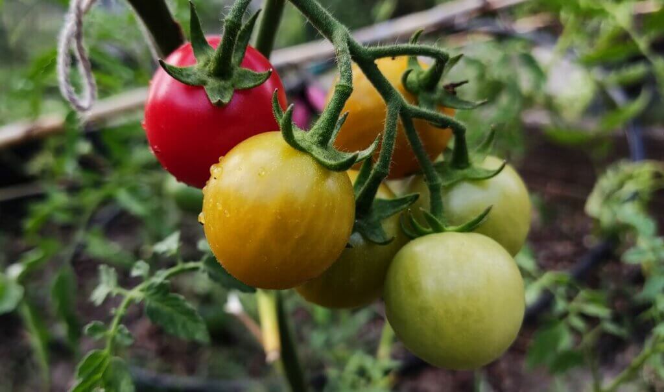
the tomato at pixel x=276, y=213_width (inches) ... 1.3
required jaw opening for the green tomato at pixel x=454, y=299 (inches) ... 1.3
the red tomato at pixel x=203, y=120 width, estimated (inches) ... 1.4
